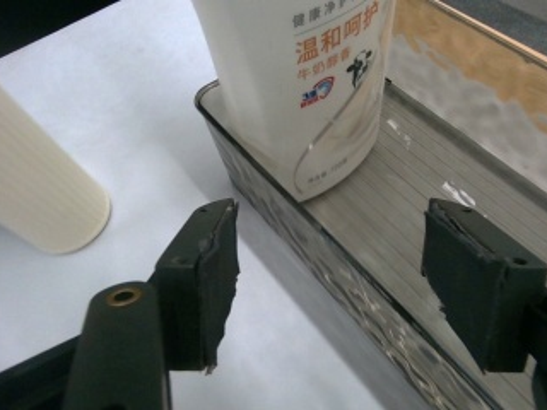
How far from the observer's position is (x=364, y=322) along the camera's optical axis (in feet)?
0.600

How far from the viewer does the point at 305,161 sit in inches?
7.95

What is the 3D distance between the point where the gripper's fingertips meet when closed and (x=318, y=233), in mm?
41

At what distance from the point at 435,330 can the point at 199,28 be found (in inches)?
12.81

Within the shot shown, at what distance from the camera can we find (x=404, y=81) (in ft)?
0.906

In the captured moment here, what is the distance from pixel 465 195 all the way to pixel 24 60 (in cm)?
39.9

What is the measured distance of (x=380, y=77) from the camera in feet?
0.650

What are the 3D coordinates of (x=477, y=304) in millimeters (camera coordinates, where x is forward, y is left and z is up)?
(76, -43, -21)

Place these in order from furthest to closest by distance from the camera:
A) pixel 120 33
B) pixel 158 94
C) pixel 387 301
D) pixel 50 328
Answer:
pixel 120 33, pixel 158 94, pixel 50 328, pixel 387 301

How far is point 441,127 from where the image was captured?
0.260 m

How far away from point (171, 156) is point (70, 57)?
168mm

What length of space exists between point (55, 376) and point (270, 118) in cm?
13.1

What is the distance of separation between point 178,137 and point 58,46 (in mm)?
181

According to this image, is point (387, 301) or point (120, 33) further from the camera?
point (120, 33)

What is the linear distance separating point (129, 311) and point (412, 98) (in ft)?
0.881

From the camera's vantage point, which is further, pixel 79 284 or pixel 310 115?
pixel 79 284

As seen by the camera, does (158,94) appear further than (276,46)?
Yes

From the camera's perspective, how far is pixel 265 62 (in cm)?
14.6

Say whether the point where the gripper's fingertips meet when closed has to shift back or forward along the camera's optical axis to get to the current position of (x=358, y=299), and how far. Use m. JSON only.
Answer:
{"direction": "forward", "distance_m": 0.056}

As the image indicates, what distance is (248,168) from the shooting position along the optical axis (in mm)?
186

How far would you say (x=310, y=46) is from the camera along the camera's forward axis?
0.147 m

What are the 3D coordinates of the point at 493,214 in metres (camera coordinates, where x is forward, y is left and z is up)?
(0.222, -0.137, -0.006)

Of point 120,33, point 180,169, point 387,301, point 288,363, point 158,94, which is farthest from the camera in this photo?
point 120,33

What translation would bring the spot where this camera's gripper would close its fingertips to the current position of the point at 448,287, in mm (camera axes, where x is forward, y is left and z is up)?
(-24, -26, -14)

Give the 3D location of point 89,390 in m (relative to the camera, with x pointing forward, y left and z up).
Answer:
(0.048, 0.023, -0.024)

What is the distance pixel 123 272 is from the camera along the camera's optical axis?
238 mm

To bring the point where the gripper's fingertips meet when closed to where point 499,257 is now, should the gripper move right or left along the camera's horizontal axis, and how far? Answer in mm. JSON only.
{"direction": "right", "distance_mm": 28}
